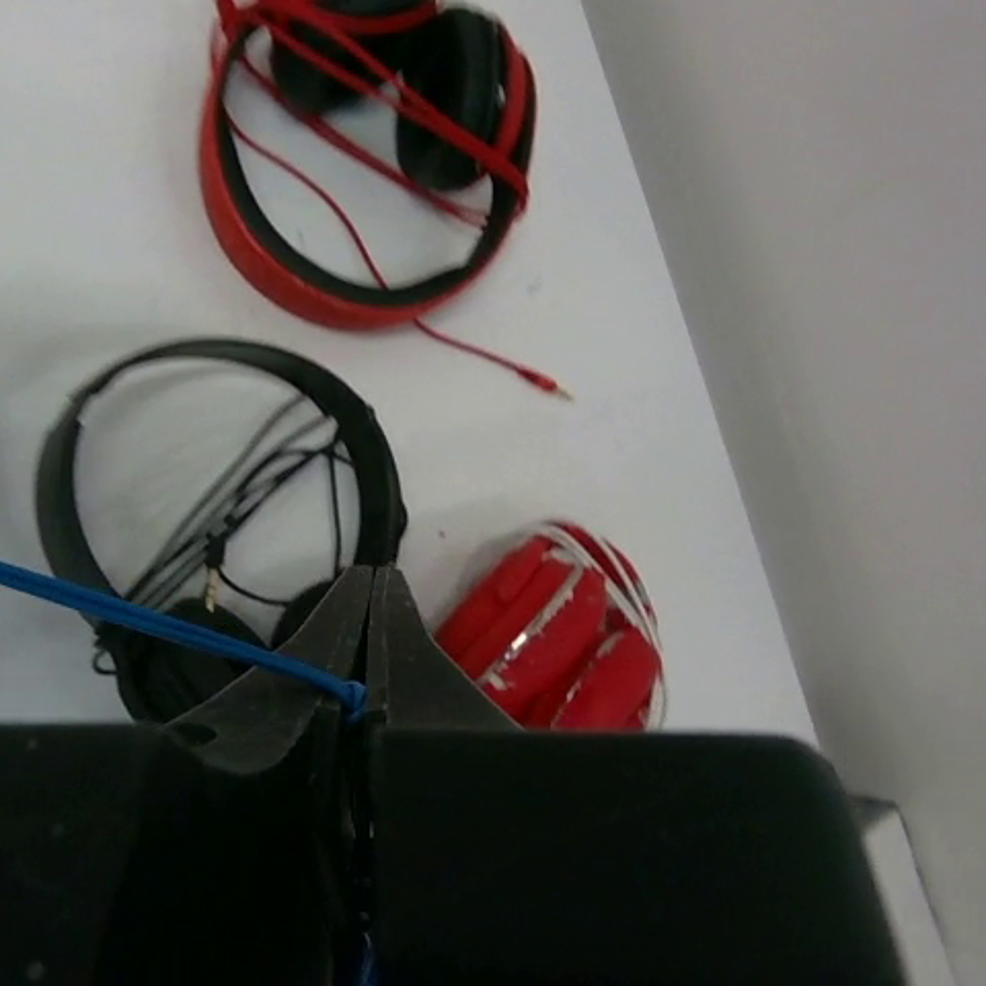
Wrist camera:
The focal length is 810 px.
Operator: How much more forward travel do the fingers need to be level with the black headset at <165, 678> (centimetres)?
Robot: approximately 4.8 cm
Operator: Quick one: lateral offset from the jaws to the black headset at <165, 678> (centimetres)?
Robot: 7.8 cm left
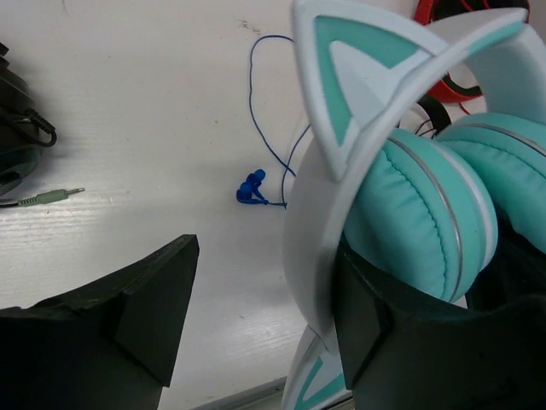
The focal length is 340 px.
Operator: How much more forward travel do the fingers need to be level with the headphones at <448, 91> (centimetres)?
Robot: approximately 33.3 cm
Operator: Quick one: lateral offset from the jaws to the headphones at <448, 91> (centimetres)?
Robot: 24.4 cm right
